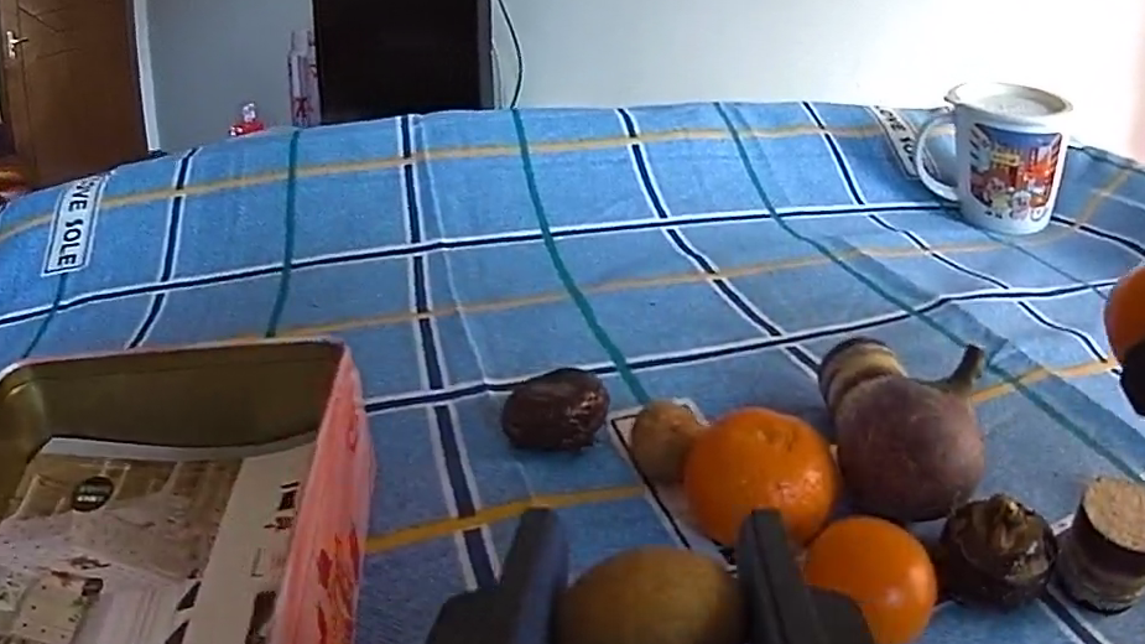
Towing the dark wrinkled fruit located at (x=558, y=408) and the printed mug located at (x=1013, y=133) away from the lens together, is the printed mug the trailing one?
no
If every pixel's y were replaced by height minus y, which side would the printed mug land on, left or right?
right
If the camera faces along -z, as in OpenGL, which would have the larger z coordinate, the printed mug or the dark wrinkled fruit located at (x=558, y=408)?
the dark wrinkled fruit
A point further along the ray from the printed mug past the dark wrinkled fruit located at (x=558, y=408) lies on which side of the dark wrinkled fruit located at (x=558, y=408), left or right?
left
